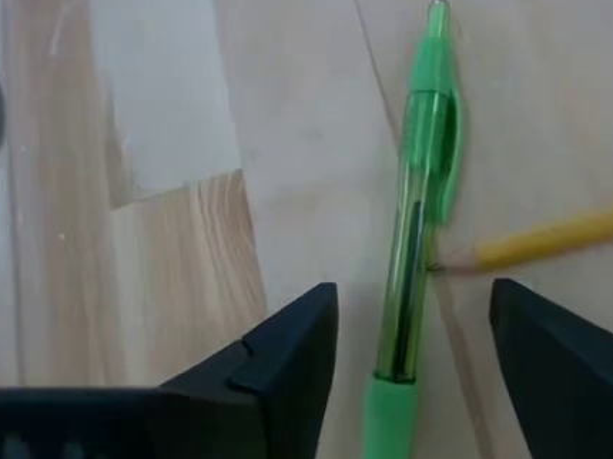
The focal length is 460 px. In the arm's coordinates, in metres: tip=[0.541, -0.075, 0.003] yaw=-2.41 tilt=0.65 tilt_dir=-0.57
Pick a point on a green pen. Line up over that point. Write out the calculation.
Green pen: at (414, 207)
Spot straight below the gripper: (417, 304)
Offset right in the picture ~ 0.000 m
Offset up in the picture ~ 0.023 m
Picture right, in the arm's axes = (cos(yaw), sin(yaw)) = (cos(-2.41), sin(-2.41)) = (-0.744, -0.668)
Picture up, in the arm's axes = (-sin(yaw), cos(yaw)) = (0.668, -0.744)
Move = offset right * picture right + offset up * picture up = 0.000 * (-0.744, -0.668) + 0.023 * (0.668, -0.744) = (0.015, -0.017) m
Target = tip + move = (0.541, -0.075) + (0.015, -0.017) = (0.556, -0.092) m
Length of the move = sqrt(0.015**2 + (-0.017)**2) = 0.023 m
Lined up before the move (within 0.02 m)? 0.023 >= 0.02, so no
